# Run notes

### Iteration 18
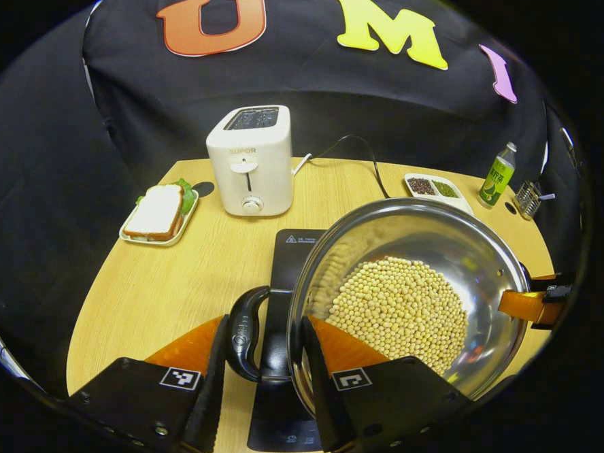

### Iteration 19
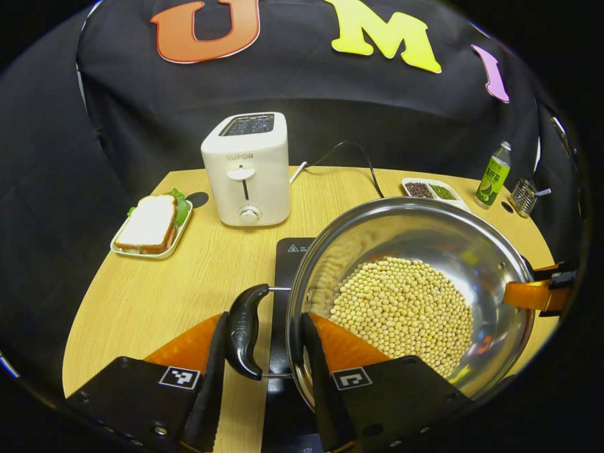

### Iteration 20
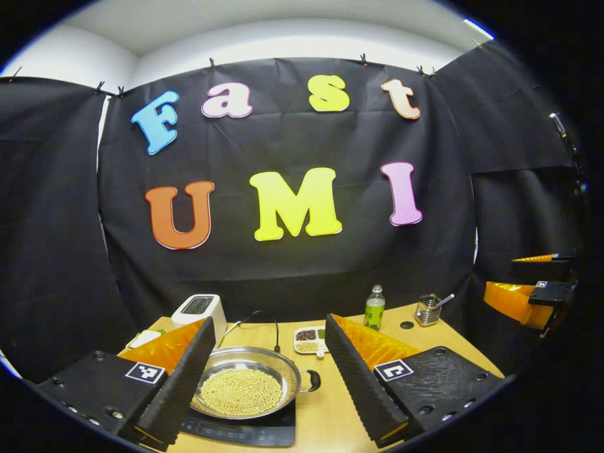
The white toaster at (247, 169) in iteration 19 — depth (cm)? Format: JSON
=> {"value_cm": 26.5}
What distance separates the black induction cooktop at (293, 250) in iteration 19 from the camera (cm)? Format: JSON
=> {"value_cm": 26.5}
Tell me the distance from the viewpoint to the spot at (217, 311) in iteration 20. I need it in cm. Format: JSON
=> {"value_cm": 62.0}
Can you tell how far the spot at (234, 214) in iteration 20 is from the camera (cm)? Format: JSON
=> {"value_cm": 78.0}
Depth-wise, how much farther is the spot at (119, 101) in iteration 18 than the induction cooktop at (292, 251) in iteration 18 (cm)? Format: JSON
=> {"value_cm": 7.5}
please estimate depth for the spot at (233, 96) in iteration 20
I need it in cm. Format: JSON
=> {"value_cm": 71.6}
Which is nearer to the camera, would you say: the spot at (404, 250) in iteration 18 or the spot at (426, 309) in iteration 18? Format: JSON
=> {"value": "spot at (426, 309) in iteration 18"}
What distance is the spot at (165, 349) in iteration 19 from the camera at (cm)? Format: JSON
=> {"value_cm": 7.5}
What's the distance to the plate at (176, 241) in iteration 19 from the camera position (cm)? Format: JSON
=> {"value_cm": 29.8}
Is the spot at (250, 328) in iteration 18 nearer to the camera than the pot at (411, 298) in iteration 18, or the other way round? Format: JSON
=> {"value": "spot at (250, 328) in iteration 18"}
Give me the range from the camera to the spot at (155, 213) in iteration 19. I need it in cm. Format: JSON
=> {"value_cm": 30.5}
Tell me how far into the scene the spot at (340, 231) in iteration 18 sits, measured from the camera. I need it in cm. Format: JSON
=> {"value_cm": 17.6}
